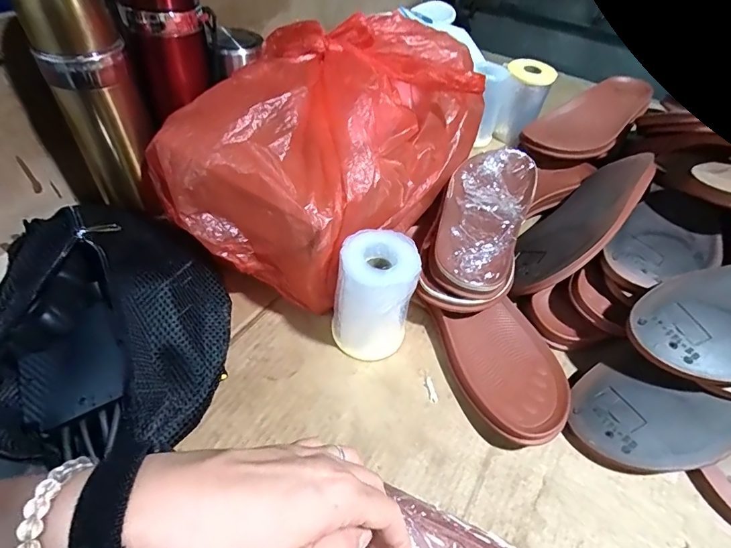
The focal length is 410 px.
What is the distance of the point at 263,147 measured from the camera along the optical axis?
0.327m

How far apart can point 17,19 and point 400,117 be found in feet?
1.126

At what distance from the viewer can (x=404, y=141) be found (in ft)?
1.248

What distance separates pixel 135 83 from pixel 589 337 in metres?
0.504

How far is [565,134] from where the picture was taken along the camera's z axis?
57.6cm

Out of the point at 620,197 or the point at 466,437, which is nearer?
the point at 466,437

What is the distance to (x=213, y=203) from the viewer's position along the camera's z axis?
1.133ft

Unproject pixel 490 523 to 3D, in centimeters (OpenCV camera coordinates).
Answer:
(9.2, 18.4, 30.1)

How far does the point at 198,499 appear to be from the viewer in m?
0.186

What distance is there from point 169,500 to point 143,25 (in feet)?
1.285

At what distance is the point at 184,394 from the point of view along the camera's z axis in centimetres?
31.5

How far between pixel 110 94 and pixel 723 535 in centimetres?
59.8

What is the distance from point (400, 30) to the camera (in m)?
0.429

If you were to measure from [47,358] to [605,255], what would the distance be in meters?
0.481

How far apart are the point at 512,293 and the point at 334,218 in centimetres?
21.7

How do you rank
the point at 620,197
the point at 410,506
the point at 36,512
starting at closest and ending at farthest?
1. the point at 36,512
2. the point at 410,506
3. the point at 620,197

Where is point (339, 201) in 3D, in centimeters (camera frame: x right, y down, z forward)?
(-2.1, -5.8, 32.6)

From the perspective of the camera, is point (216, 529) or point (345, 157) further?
point (345, 157)

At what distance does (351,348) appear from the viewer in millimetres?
375

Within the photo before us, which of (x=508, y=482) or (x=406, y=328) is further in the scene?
(x=406, y=328)

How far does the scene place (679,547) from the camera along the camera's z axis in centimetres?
29.9

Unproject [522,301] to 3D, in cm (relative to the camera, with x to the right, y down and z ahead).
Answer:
(16.9, 2.9, 44.2)

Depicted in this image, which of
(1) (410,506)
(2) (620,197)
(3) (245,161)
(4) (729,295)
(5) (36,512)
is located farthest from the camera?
(2) (620,197)
